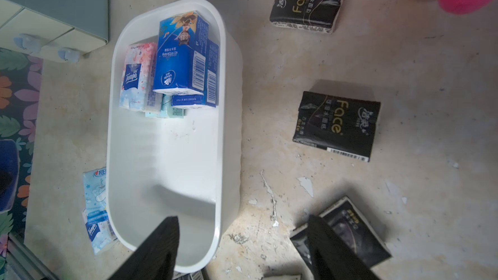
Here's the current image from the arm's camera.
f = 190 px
Operator: Determine whether the black packet at (336, 125) is within 0.14 meters of the end-effector fingertips.
(a) Yes
(b) No
Robot: a
